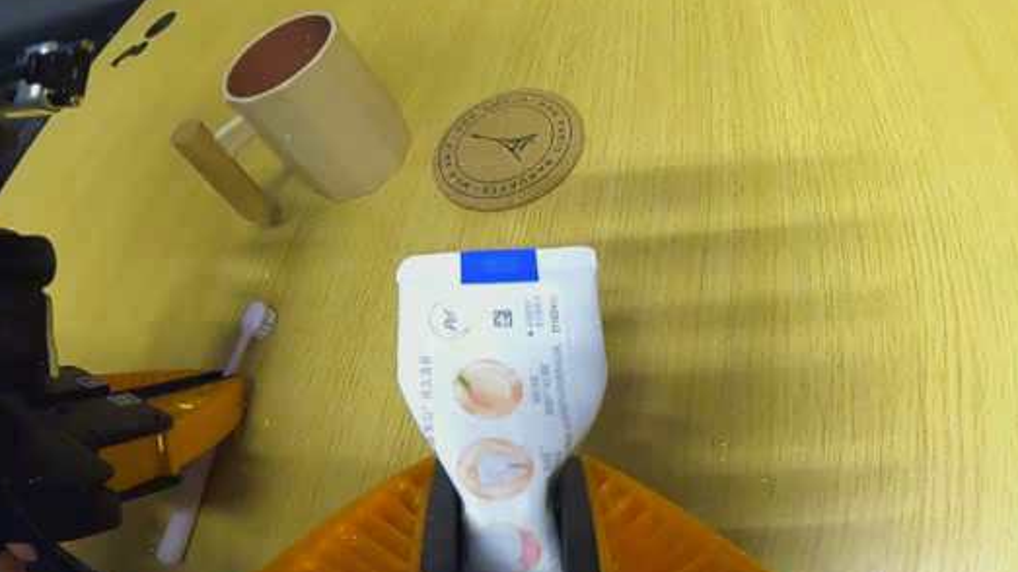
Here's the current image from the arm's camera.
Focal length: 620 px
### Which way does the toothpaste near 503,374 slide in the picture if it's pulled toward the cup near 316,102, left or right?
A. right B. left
B.

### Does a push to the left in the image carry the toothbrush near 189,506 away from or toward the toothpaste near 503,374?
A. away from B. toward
A.

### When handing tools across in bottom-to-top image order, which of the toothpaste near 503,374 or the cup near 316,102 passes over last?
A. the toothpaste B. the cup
B.

